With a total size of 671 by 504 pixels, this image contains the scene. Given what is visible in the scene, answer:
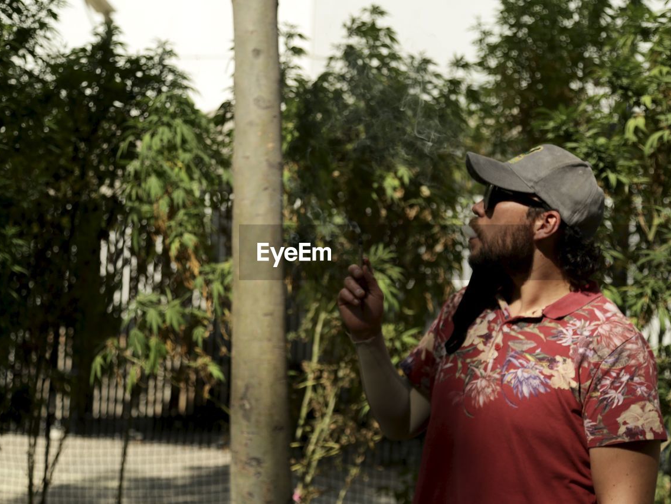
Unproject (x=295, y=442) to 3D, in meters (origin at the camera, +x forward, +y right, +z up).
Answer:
(4.79, -0.22, -1.05)

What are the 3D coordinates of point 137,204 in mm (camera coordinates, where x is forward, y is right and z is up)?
(4093, -929, 221)

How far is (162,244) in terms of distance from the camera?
4.27 metres

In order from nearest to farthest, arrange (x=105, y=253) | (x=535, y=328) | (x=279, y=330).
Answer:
1. (x=535, y=328)
2. (x=279, y=330)
3. (x=105, y=253)

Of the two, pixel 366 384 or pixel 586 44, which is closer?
pixel 366 384

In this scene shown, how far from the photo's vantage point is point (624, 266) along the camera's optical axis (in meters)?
3.74

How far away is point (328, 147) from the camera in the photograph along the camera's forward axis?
13.7ft

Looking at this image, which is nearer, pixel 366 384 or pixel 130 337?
pixel 366 384

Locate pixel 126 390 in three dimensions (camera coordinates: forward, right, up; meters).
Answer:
(4.56, -1.09, -0.72)

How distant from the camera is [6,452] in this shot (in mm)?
7364

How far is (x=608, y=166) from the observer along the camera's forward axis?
349 centimetres

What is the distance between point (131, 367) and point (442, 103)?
82.5 inches

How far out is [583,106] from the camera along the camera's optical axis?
3.83m

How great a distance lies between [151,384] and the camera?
8.27 meters

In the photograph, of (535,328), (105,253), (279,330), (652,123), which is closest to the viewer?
(535,328)

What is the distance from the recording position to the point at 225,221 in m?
4.57

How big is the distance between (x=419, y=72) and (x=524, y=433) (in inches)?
110

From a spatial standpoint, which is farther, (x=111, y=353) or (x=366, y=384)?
(x=111, y=353)

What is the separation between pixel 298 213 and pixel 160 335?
88cm

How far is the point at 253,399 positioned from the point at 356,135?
7.11 feet

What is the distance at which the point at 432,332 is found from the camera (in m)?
2.11

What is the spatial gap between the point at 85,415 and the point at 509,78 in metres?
4.79

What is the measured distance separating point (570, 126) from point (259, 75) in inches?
70.5
